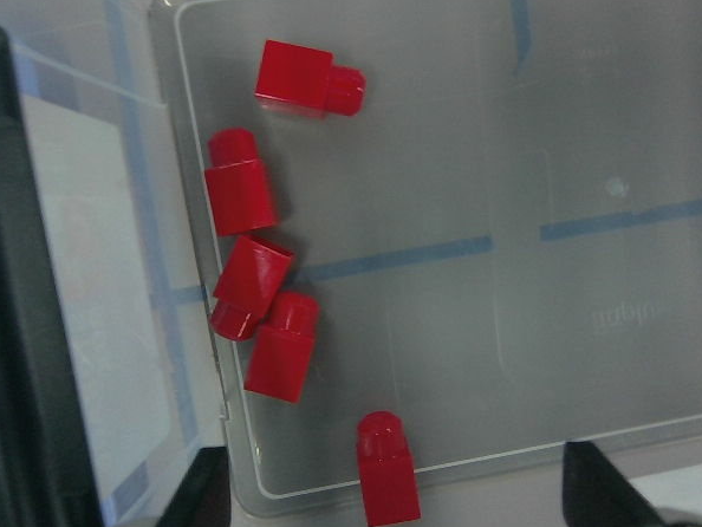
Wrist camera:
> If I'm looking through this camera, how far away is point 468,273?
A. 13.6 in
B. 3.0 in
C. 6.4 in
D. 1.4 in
A
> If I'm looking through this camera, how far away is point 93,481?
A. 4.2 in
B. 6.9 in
B
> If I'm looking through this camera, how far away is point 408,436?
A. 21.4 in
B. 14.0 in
B
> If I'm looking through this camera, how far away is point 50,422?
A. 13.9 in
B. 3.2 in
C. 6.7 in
C
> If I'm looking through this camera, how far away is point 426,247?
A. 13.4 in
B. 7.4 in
A
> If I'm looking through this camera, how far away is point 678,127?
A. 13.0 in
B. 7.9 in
A
